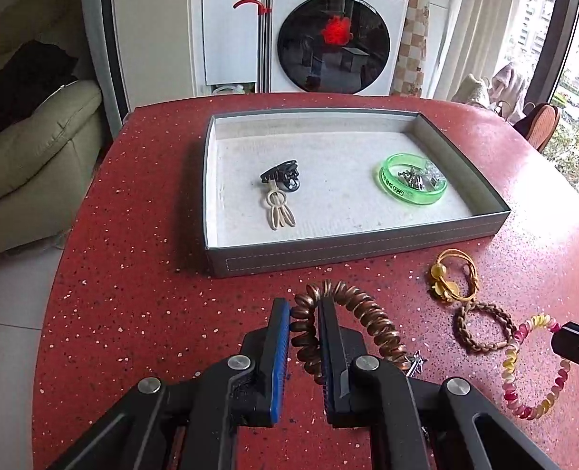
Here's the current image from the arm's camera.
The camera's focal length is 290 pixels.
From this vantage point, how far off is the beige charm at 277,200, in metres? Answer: 0.273 metres
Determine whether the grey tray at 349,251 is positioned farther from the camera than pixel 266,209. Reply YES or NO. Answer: NO
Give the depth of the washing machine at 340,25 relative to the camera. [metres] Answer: 0.978 metres
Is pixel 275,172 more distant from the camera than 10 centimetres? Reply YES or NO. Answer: YES
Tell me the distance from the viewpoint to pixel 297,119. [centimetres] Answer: 35.3 centimetres
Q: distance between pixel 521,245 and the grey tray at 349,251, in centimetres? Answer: 21.6 centimetres
